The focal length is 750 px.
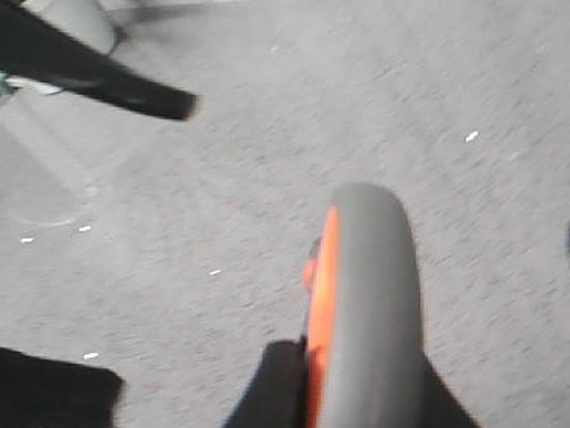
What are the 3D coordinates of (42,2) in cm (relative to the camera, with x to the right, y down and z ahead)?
(-32.8, -28.8, 104.3)

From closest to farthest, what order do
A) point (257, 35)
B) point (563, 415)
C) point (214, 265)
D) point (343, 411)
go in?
point (343, 411)
point (563, 415)
point (214, 265)
point (257, 35)

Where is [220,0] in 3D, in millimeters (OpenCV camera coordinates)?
(-89, -297, 1046)

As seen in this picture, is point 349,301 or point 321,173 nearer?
point 349,301

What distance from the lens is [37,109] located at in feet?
3.71

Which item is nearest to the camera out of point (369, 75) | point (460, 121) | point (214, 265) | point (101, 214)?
point (460, 121)

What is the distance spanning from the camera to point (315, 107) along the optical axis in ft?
2.27

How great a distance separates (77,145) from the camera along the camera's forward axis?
3.092ft

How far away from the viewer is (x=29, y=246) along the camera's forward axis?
0.81 metres

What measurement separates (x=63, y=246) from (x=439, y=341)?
1.522 ft

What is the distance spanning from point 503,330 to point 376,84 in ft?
1.02

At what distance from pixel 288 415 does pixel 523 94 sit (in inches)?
19.62

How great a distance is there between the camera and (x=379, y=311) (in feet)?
0.27

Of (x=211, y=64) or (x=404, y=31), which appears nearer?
(x=404, y=31)

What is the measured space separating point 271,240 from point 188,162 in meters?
0.20

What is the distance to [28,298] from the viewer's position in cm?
73.4

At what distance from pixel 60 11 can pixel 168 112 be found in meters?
0.94

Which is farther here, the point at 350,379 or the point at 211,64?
the point at 211,64

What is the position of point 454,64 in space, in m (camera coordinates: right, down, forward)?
(0.142, -0.125, 0.615)

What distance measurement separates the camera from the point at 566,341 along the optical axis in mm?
385

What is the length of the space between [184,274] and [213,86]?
0.980ft

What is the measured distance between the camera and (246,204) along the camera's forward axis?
0.64 m

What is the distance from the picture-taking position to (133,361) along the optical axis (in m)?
0.57
